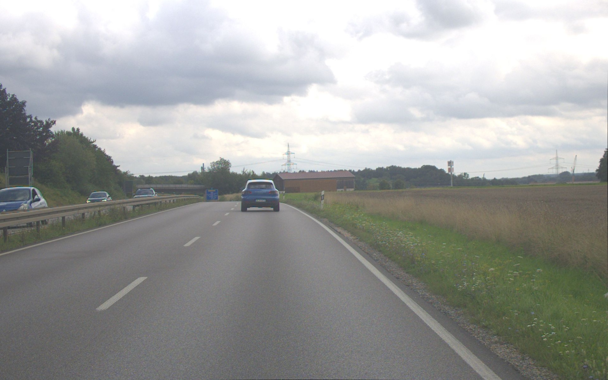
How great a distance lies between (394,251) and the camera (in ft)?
72.6

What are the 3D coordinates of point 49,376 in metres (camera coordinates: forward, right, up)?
(8.39, -1.95, -1.46)

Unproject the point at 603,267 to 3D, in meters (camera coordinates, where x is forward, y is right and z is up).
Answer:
(17.91, 4.98, -1.33)

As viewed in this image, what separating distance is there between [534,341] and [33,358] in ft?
14.4

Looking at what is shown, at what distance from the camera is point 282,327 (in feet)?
36.6

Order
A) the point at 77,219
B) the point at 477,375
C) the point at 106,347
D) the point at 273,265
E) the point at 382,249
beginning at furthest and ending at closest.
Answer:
1. the point at 77,219
2. the point at 382,249
3. the point at 273,265
4. the point at 106,347
5. the point at 477,375

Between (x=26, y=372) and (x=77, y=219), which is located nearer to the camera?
(x=26, y=372)

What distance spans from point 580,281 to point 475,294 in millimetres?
5018

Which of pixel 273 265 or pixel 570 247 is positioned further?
pixel 570 247

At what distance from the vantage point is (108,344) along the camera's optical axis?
998 centimetres

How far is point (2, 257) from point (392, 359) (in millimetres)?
14176

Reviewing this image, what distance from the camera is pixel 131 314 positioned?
12059 millimetres

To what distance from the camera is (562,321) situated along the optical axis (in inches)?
406

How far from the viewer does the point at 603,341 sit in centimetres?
941

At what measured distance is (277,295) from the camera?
14045 millimetres

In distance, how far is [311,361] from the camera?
29.7 feet

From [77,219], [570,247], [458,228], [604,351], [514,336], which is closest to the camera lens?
[604,351]

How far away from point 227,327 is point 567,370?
387 cm

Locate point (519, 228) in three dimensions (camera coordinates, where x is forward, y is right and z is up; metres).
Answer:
(24.16, 4.85, -0.94)

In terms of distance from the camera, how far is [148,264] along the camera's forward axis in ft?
62.7

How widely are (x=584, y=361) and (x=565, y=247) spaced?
470 inches

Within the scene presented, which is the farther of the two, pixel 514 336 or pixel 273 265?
pixel 273 265

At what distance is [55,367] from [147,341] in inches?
57.9
